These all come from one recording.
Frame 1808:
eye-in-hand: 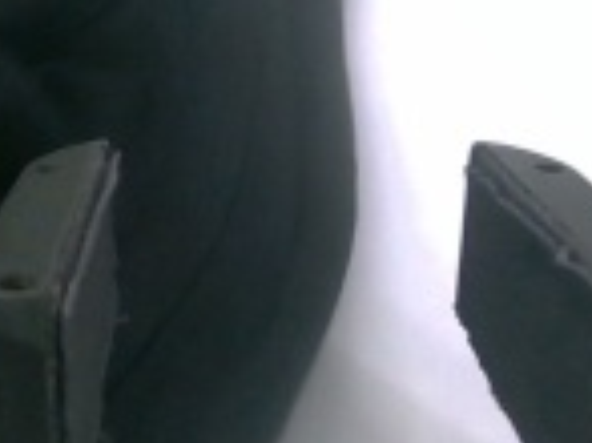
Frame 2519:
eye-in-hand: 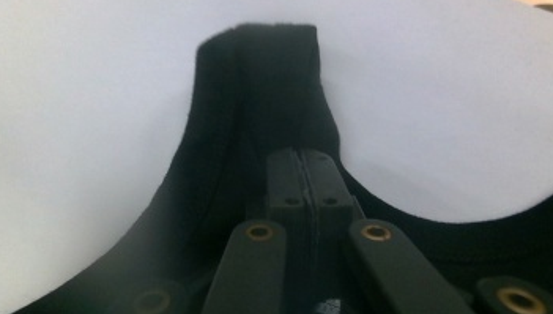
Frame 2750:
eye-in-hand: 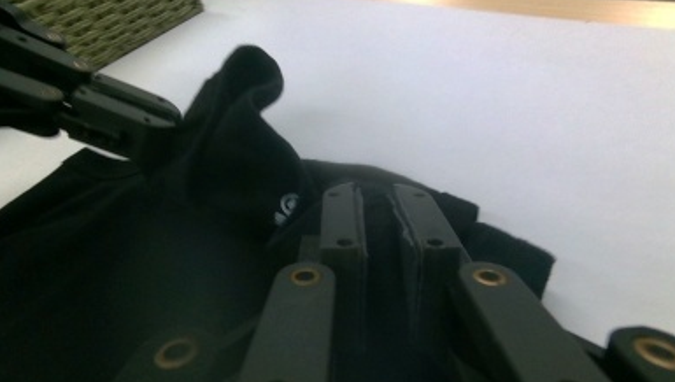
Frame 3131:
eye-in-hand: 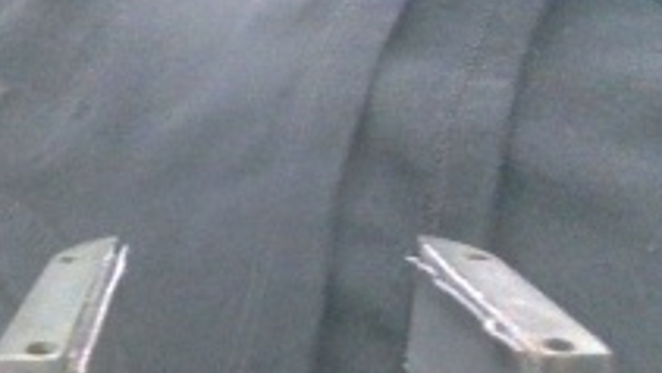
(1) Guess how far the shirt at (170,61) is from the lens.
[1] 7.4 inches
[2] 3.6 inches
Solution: [1]
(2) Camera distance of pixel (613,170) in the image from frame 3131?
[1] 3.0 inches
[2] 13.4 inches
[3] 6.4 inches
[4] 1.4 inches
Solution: [3]
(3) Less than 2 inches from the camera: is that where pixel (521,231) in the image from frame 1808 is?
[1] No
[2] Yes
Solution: [1]
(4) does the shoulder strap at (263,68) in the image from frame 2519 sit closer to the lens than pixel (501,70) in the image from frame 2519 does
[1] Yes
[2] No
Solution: [1]
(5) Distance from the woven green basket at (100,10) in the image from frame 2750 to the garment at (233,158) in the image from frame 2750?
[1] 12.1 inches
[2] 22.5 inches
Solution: [1]
